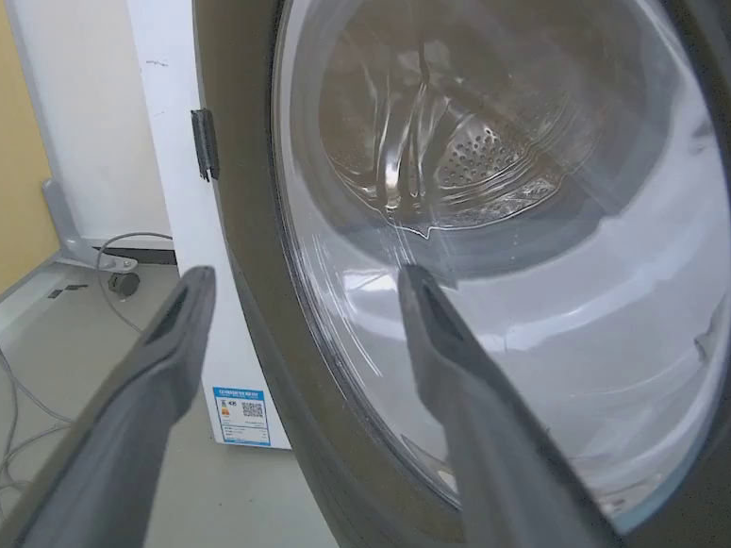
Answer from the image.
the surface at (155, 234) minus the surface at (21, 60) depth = 22.8 cm.
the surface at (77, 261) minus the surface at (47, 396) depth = 27.2 cm.
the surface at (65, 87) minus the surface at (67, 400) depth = 13.5 cm.
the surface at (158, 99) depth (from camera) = 39.1 cm.
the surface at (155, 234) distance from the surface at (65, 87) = 37.0 cm.
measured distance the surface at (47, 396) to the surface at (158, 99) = 63.4 cm.
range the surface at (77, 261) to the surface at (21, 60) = 44.9 cm.
